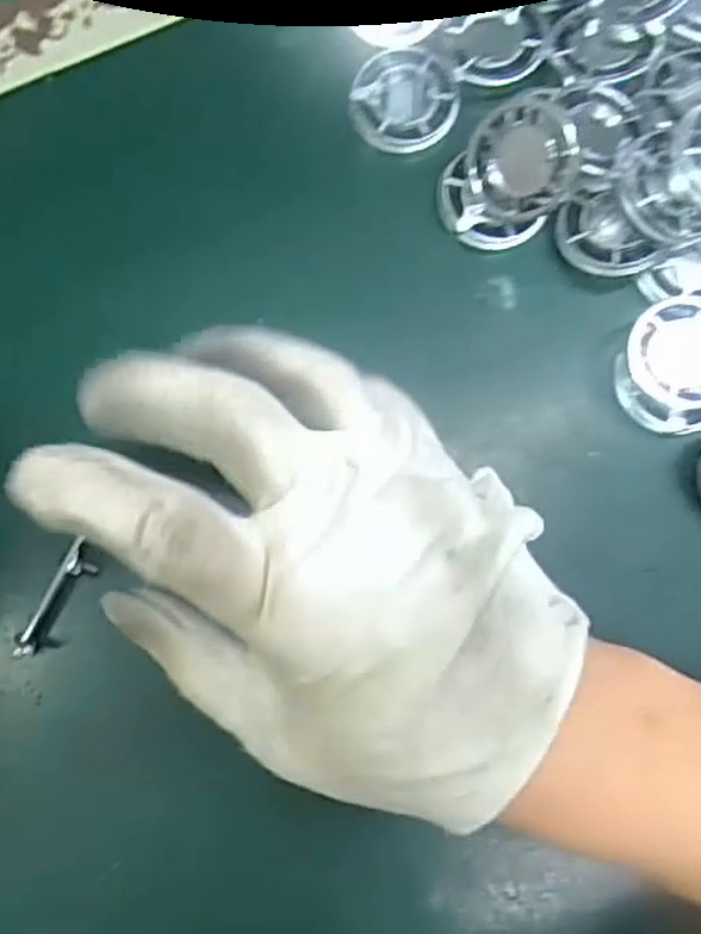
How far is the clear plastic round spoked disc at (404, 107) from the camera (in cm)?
30.6
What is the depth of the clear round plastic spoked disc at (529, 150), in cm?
28.7
